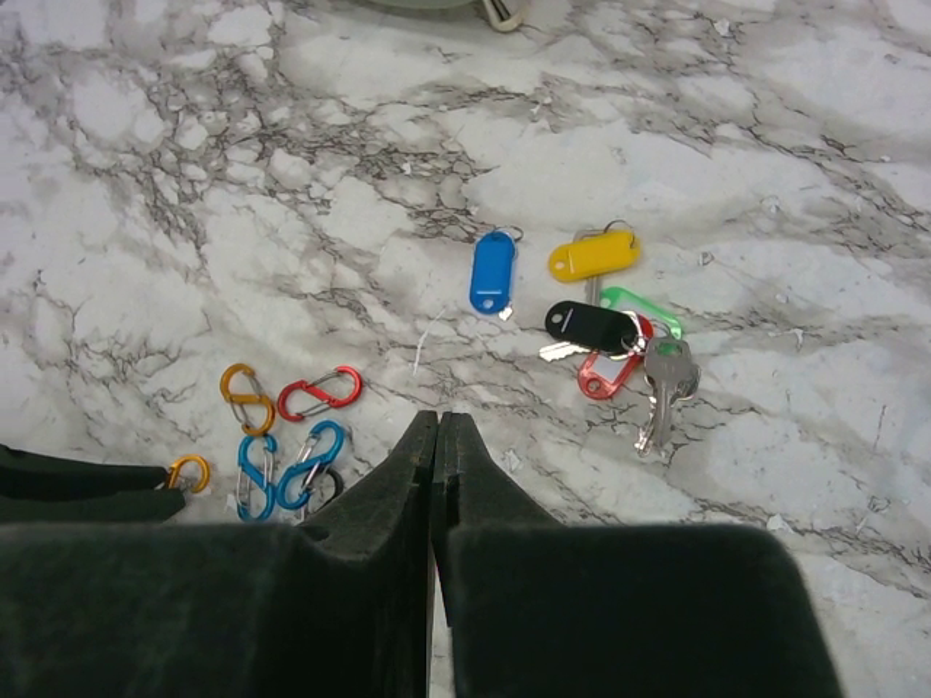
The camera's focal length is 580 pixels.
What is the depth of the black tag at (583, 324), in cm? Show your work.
Actual size ≈ 4.9 cm
Edges: (547, 314), (636, 339)
Size in the image = sqrt((636 - 547)^2 + (339 - 314)^2) = 92 px
Depth = focal length * actual size / size in the image = 580 * 4.9 / 92 = 30.9 cm
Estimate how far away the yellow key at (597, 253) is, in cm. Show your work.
Actual size ≈ 4.8 cm
Edges: (548, 266), (637, 244)
Size in the image = sqrt((637 - 548)^2 + (266 - 244)^2) = 92 px
Depth = focal length * actual size / size in the image = 580 * 4.8 / 92 = 30.3 cm
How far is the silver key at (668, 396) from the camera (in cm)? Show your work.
Actual size ≈ 5.2 cm
Edges: (664, 445), (674, 339)
Size in the image = sqrt((674 - 664)^2 + (445 - 339)^2) = 106 px
Depth = focal length * actual size / size in the image = 580 * 5.2 / 106 = 28.5 cm
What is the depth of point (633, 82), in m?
0.338
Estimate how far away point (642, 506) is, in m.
0.269
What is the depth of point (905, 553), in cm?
24.0
